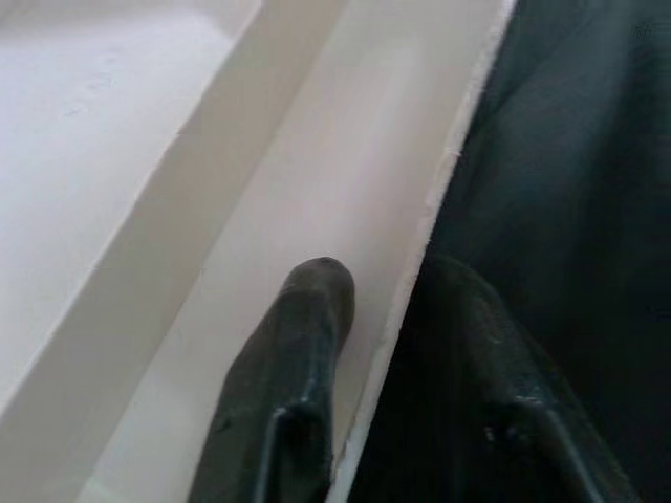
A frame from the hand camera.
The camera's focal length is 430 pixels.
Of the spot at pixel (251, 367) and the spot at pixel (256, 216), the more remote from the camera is the spot at pixel (256, 216).
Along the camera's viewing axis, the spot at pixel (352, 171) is 0.140 m out.
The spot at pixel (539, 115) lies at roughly 0.120 m from the camera.
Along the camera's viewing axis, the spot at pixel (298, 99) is 0.153 m out.
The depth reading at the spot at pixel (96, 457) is 0.111 m.
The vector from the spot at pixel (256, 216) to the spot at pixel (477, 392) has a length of 0.095 m.
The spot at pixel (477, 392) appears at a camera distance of 0.061 m.
